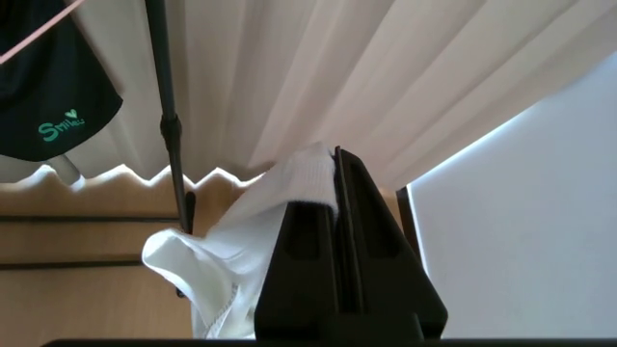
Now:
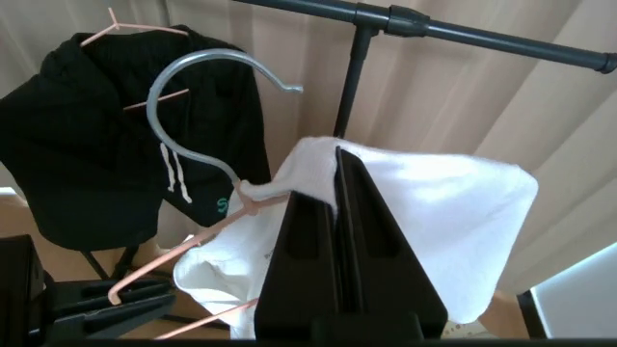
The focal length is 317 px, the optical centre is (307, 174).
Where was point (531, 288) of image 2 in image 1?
[407, 185]
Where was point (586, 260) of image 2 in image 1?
[449, 160]
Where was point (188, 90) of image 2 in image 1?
out of view
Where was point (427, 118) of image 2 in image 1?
[301, 19]
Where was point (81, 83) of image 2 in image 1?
out of view
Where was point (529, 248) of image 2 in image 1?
[406, 153]
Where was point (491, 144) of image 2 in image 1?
[371, 52]
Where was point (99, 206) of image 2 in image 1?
out of view
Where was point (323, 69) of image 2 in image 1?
out of view
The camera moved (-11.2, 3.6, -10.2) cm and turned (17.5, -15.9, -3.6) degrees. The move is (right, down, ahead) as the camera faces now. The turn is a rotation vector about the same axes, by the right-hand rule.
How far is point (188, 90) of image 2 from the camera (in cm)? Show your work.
In image 1: out of view, so can't triangulate
Estimated depth: about 59.3 cm
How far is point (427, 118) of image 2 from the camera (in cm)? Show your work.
In image 1: (301, 19)
Lens distortion: small
Corrected for the turn = (301, 19) rotated by (-17.5, 15.9, 3.6) degrees = (394, 126)
Disparity in x = 394 - 427 = -33 px
Pixels from centre = 394 - 307 = 87 px
Depth = (focal length * move right - pixels from centre * move ahead) / disparity = (317 * (-11.2) - 87 * (-10.2)) / (-33) = (-3550.4 - (-887.4)) / (-33) = -2663 / (-33) = 80.7 cm
